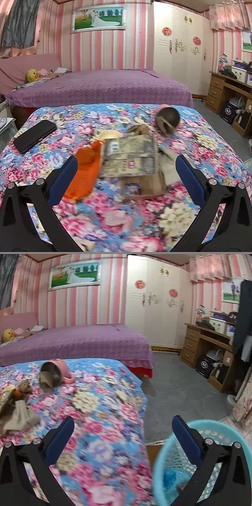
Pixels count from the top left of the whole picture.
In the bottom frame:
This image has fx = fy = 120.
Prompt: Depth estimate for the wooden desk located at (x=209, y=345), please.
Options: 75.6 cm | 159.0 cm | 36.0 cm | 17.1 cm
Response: 159.0 cm

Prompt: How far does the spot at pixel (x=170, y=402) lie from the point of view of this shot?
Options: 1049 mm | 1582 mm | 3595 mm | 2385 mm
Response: 1049 mm

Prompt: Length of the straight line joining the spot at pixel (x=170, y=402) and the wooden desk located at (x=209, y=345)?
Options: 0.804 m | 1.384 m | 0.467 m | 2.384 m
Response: 1.384 m

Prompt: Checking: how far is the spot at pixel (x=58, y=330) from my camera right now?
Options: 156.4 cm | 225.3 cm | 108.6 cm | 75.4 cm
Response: 156.4 cm

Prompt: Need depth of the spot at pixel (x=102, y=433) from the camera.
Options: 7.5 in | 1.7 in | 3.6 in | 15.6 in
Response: 7.5 in

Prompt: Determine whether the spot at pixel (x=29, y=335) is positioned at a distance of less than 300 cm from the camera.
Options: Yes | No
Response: Yes

